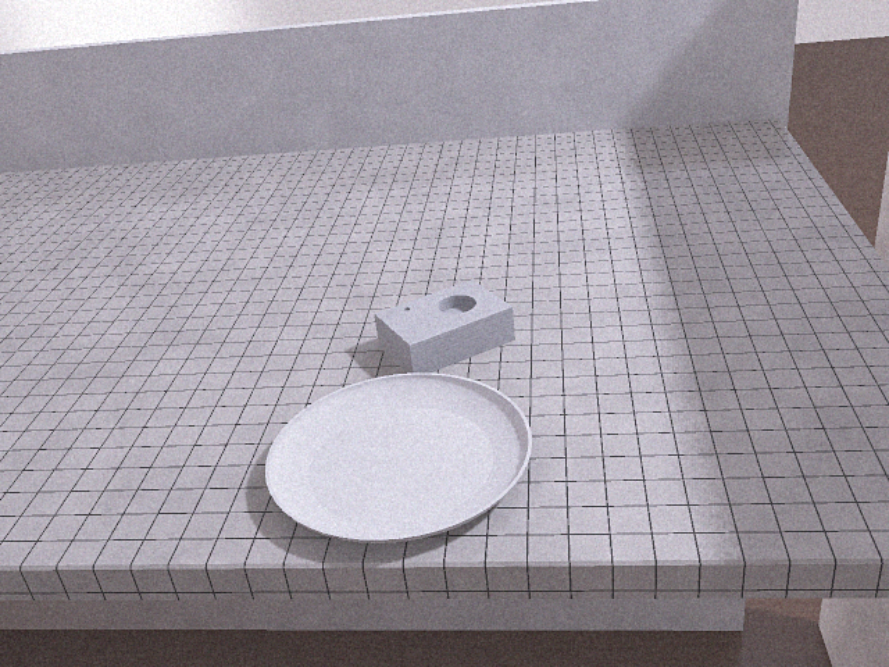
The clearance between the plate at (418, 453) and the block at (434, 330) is 16 mm.
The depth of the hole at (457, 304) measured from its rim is 11 mm.
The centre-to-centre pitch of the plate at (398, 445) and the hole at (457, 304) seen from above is 166 mm.
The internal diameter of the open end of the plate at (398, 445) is 171 mm.
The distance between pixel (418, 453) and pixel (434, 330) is 120 mm.
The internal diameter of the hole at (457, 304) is 31 mm.
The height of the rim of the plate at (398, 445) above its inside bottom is 13 mm.
